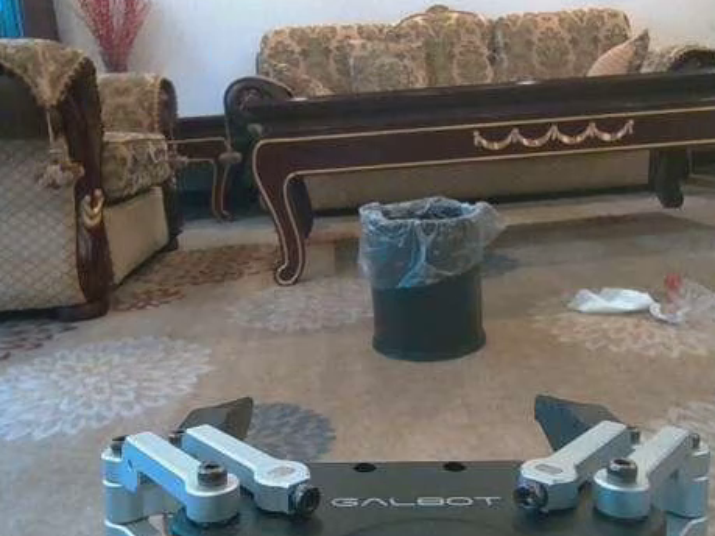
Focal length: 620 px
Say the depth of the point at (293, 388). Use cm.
107.2
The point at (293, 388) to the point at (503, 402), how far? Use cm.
35.9
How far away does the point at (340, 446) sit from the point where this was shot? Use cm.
86.8
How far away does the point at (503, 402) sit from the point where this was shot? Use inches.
37.7
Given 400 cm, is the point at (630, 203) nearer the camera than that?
yes
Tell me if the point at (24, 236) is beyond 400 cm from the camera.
no
